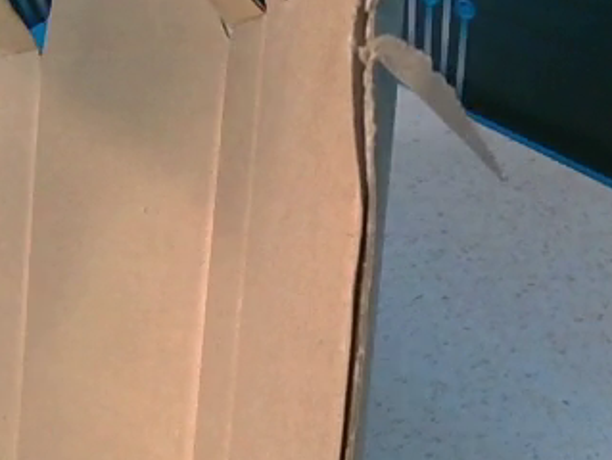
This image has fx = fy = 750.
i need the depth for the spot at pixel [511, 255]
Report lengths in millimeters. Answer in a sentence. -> The z-distance from the camera to the spot at pixel [511, 255] is 548 millimeters.
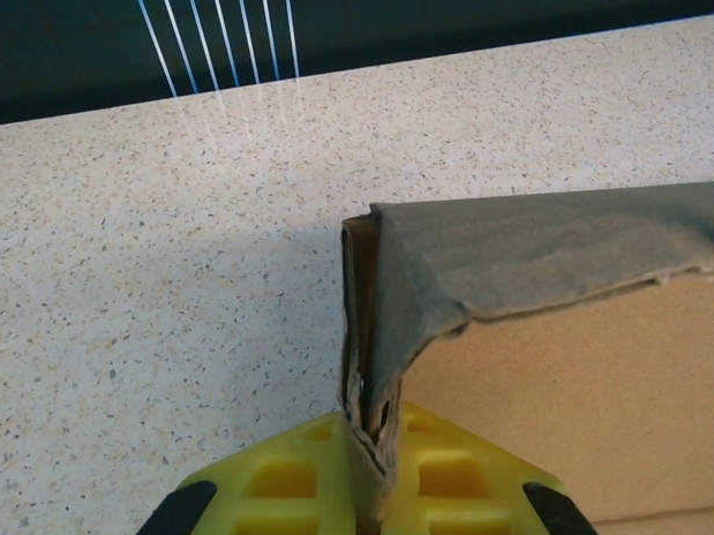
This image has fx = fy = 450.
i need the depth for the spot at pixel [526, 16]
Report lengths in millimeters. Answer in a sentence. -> The z-distance from the camera to the spot at pixel [526, 16] is 431 millimeters.
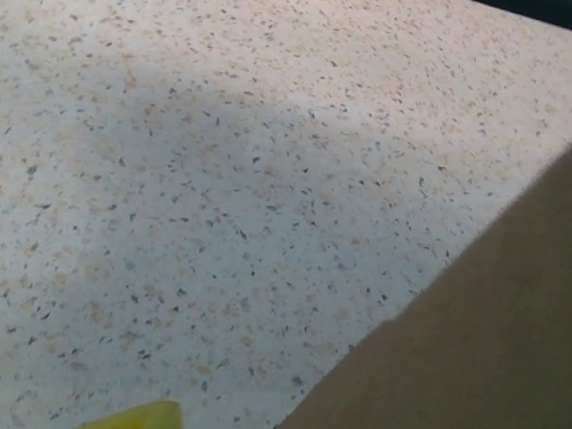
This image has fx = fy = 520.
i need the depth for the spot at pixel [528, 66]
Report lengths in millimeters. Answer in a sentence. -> The z-distance from the camera to the spot at pixel [528, 66] is 366 millimeters.
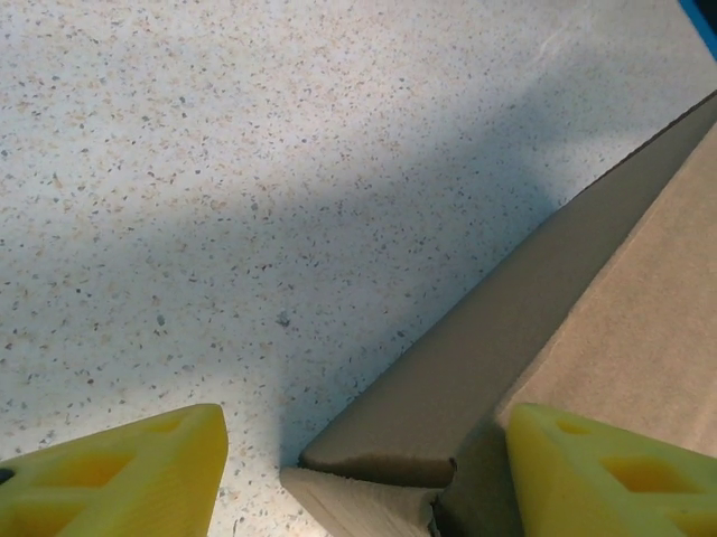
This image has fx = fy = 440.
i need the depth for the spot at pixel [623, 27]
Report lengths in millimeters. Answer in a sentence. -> The z-distance from the camera to the spot at pixel [623, 27] is 511 millimeters.
